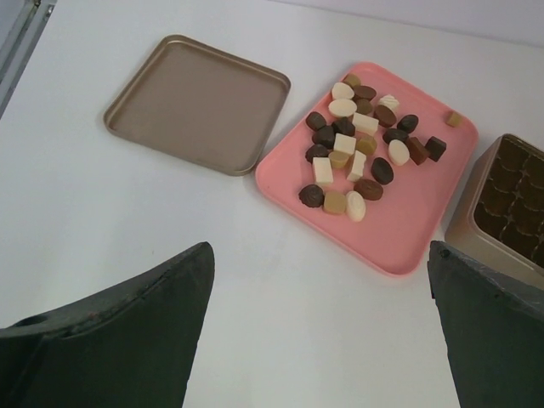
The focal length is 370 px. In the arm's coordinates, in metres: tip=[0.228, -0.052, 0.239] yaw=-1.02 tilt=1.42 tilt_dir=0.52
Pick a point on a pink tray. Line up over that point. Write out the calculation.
Pink tray: at (421, 225)
Spot straight below the gripper: (268, 348)
Error right in the image ≈ 0.177 m
Error up in the image ≈ 0.149 m
Image right, in the arm's axes = (cos(yaw), sin(yaw)) = (cos(-1.02), sin(-1.02)) = (0.523, -0.852)
Image up, in the arm's axes = (-sin(yaw), cos(yaw)) = (0.852, 0.523)
Move = error right × image right + error up × image up = 0.177 × (0.523, -0.852) + 0.149 × (0.852, 0.523) = (0.220, -0.073) m
Goal = tip + move = (0.228, -0.052) + (0.220, -0.073) = (0.448, -0.125) m
Distance to move = √(0.220² + (-0.073)²) = 0.232 m
Lined up already (within 0.02 m)? 0.232 ≥ 0.02, so no
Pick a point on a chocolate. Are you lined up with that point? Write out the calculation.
Chocolate: at (357, 144)
Spot straight below the gripper: (268, 348)
Error right in the image ≈ 0.094 m
Error up in the image ≈ 0.251 m
Image right, in the arm's axes = (cos(yaw), sin(yaw)) = (cos(-1.02), sin(-1.02)) = (0.523, -0.852)
Image up, in the arm's axes = (-sin(yaw), cos(yaw)) = (0.852, 0.523)
Move = error right × image right + error up × image up = 0.094 × (0.523, -0.852) + 0.251 × (0.852, 0.523) = (0.263, 0.051) m
Goal = tip + move = (0.228, -0.052) + (0.263, 0.051) = (0.491, -0.001) m
Distance to move = √(0.263² + 0.051²) = 0.268 m
Lined up (within 0.02 m)? 0.268 ≥ 0.02, so no
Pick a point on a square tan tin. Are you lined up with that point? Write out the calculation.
Square tan tin: at (472, 238)
Spot straight below the gripper: (268, 348)
Error right in the image ≈ 0.216 m
Error up in the image ≈ 0.116 m
Image right, in the arm's axes = (cos(yaw), sin(yaw)) = (cos(-1.02), sin(-1.02)) = (0.523, -0.852)
Image up, in the arm's axes = (-sin(yaw), cos(yaw)) = (0.852, 0.523)
Move = error right × image right + error up × image up = 0.216 × (0.523, -0.852) + 0.116 × (0.852, 0.523) = (0.212, -0.123) m
Goal = tip + move = (0.228, -0.052) + (0.212, -0.123) = (0.440, -0.175) m
Distance to move = √(0.212² + (-0.123)²) = 0.245 m
Lined up (within 0.02 m)? 0.245 ≥ 0.02, so no
